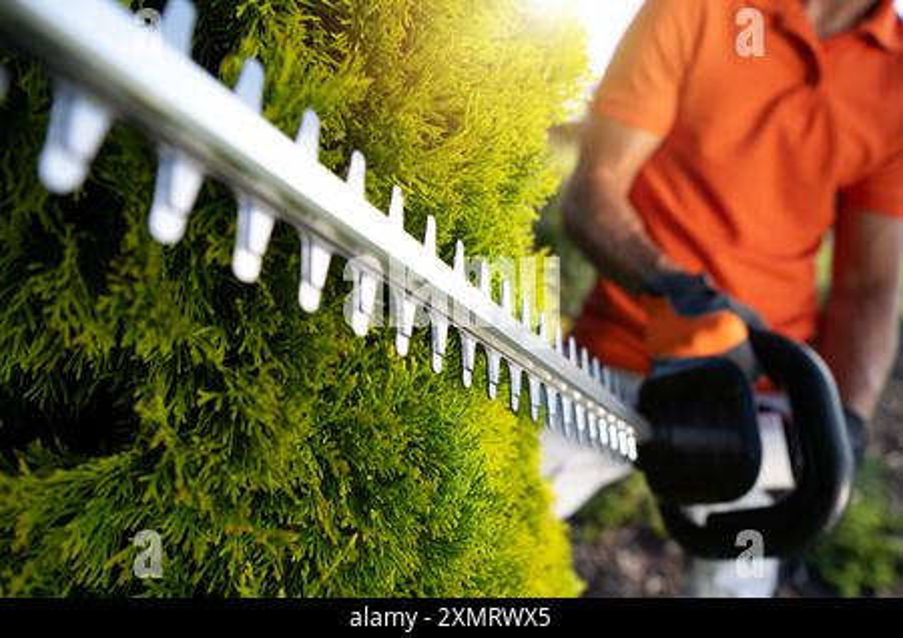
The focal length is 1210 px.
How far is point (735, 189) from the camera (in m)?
1.553
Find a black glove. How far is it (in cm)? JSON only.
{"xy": [697, 324], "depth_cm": 117.8}
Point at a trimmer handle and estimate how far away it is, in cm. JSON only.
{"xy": [811, 464], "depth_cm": 116.3}
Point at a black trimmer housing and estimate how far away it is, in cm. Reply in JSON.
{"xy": [733, 450], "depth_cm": 113.7}
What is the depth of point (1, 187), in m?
0.736
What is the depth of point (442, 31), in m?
0.861
